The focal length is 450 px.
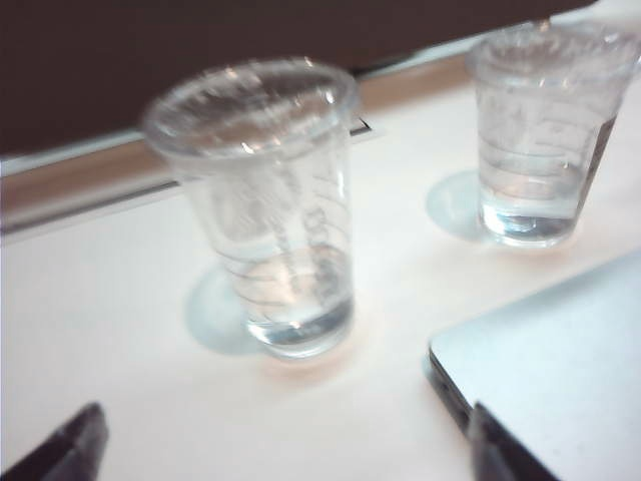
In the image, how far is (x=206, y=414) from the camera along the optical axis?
0.803 ft

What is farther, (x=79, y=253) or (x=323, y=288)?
(x=79, y=253)

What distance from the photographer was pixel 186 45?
49.0 cm

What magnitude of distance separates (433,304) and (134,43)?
40.7cm

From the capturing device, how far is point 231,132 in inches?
7.84

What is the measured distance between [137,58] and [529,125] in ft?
1.34

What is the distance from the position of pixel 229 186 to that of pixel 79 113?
16.02 inches

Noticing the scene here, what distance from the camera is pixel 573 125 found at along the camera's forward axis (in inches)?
9.74

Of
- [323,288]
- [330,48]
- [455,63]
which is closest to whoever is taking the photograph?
[323,288]

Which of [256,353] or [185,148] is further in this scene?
[256,353]

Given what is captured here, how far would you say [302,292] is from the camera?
0.762 ft

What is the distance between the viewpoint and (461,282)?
29.9 centimetres

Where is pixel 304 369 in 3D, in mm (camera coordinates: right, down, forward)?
(-14, 73, 260)

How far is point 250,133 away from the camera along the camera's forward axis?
0.657 feet

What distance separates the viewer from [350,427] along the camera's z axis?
0.23m

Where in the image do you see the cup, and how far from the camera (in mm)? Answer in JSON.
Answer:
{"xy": [266, 209], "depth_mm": 194}

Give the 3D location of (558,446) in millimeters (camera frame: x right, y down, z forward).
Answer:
(94, 84, 187)

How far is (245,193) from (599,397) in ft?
0.58
